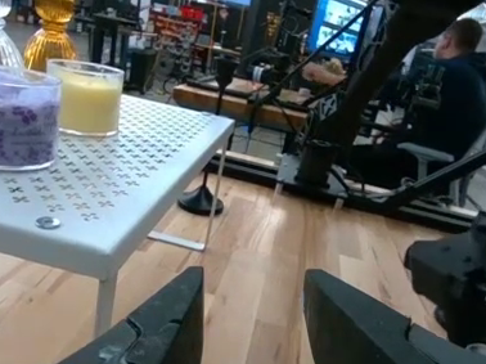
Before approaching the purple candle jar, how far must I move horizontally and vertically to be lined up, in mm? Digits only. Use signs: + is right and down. (-119, -43)
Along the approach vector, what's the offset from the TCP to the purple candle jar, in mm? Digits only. 117
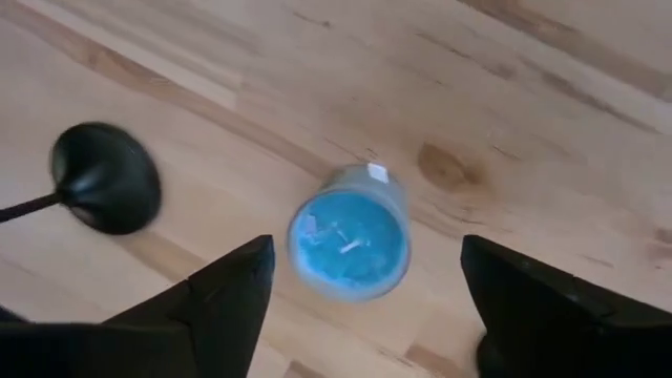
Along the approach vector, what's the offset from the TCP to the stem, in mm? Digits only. 54
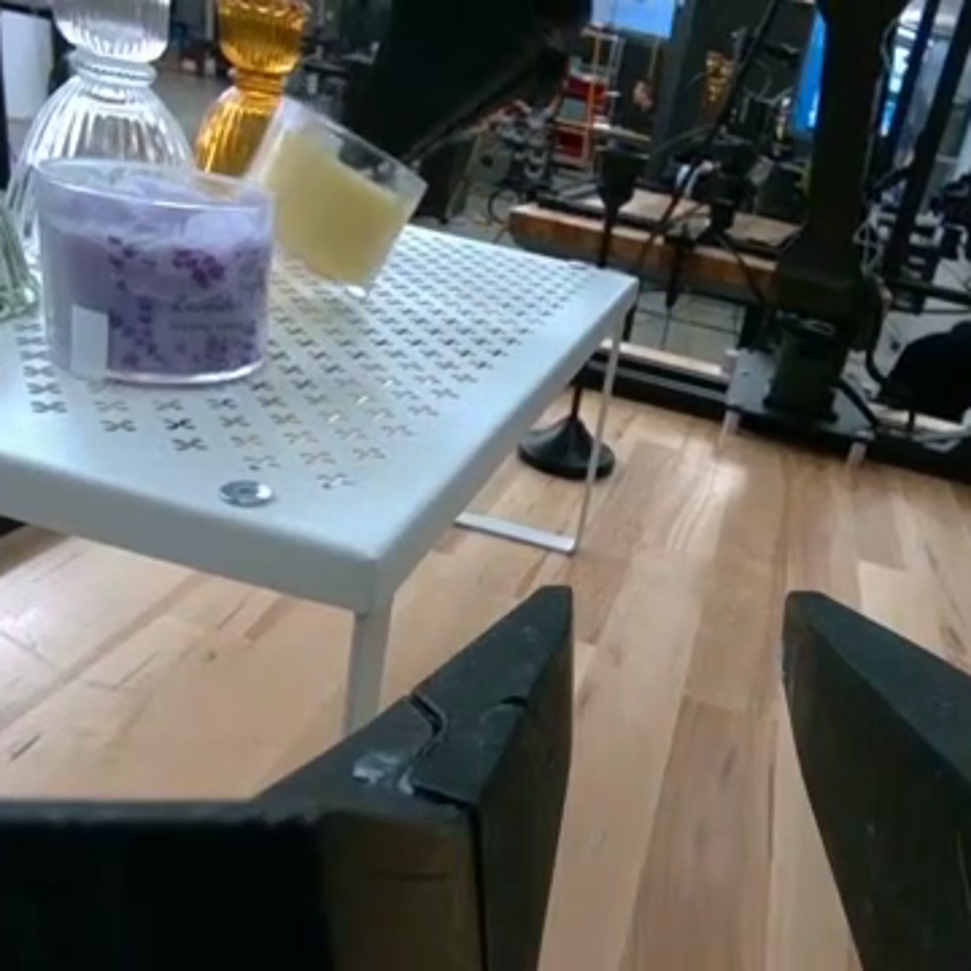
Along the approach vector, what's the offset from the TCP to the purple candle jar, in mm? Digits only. 116
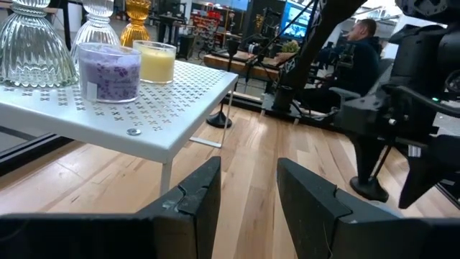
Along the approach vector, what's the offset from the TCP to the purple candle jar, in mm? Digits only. 116
